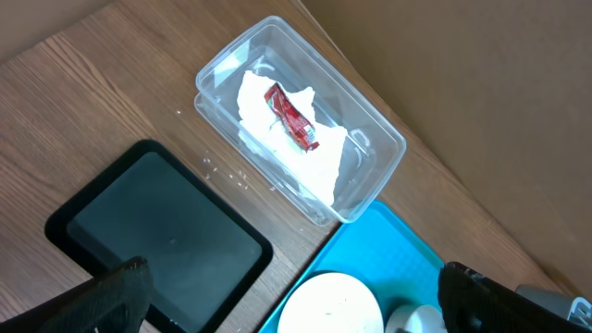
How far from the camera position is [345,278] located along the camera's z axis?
0.521 m

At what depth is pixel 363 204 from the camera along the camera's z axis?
1.518ft

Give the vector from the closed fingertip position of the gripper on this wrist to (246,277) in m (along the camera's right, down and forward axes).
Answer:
(-0.081, 0.145, 0.387)

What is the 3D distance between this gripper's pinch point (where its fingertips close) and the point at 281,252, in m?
0.433

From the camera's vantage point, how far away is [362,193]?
0.537 meters

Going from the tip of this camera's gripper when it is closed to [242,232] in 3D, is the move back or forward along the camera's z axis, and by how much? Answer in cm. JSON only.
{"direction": "forward", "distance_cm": 40.0}

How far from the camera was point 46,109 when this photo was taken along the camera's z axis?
44.6cm

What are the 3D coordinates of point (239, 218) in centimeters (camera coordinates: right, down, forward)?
(-9.7, 8.6, 49.9)

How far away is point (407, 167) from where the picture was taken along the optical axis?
0.631m

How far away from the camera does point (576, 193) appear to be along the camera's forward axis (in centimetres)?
48.8

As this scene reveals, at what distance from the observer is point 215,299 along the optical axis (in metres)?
0.462

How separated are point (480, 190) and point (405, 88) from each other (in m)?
0.278

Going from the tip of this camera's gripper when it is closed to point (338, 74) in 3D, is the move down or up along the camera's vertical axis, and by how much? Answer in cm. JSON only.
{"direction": "up", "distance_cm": 18.9}

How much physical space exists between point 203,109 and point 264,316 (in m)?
0.359

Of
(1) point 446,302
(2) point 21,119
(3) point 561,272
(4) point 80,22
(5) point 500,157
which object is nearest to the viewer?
(1) point 446,302

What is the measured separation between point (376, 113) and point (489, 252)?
1.400 feet

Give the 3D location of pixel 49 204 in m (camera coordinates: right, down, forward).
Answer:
(-0.353, 0.054, 0.422)

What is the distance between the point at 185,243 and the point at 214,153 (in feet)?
0.504

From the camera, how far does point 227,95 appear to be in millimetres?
531

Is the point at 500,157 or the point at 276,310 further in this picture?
the point at 500,157

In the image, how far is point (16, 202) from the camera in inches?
16.19

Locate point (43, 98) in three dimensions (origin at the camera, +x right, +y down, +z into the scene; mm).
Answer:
(-382, -103, 448)

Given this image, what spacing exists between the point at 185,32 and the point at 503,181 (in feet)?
2.172

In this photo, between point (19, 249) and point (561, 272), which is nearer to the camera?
point (19, 249)

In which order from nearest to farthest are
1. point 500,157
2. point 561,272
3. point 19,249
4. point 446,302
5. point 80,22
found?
point 446,302 → point 19,249 → point 80,22 → point 500,157 → point 561,272

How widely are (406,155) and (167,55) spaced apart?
50.1cm
